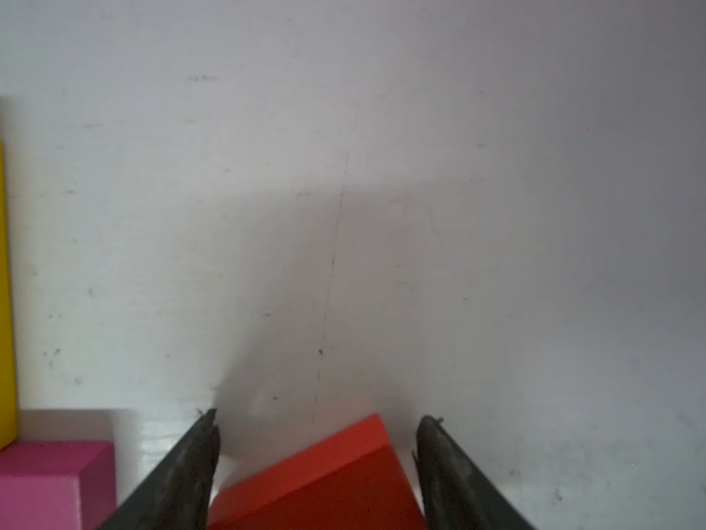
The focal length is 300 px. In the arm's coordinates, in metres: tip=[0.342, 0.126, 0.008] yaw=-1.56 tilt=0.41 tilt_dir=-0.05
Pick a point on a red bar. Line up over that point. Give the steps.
Red bar: at (326, 476)
Spot straight below the gripper: (325, 436)
Error right in the picture ≈ -0.001 m
Error up in the picture ≈ -0.003 m
Picture right, in the arm's axes = (cos(yaw), sin(yaw)) = (cos(-1.56), sin(-1.56)) = (0.011, -1.000)
Picture up, in the arm's axes = (-sin(yaw), cos(yaw)) = (1.000, 0.011)
Move = error right × picture right + error up × picture up = -0.001 × (0.011, -1.000) + (-0.003) × (1.000, 0.011) = (-0.003, 0.001) m
Target = tip + move = (0.342, 0.126) + (-0.003, 0.001) = (0.339, 0.127) m
Length of the move = √((-0.003)² + 0.001²) = 0.003 m
Lined up to begin with (within 0.02 m)? 0.003 < 0.02, so yes
